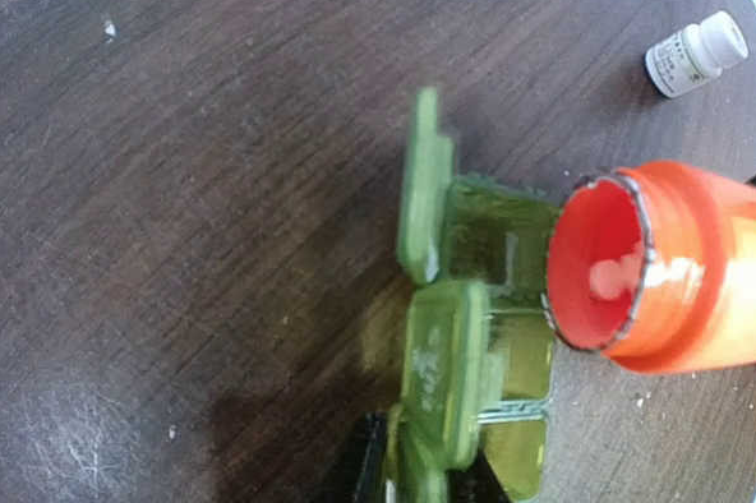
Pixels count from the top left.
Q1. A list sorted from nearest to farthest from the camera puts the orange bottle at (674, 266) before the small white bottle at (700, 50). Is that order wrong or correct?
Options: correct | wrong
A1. correct

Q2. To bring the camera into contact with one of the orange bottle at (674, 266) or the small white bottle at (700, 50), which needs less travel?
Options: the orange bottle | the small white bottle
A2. the orange bottle

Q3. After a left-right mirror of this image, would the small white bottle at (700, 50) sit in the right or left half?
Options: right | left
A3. left

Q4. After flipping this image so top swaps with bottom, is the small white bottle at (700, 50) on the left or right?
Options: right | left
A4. right

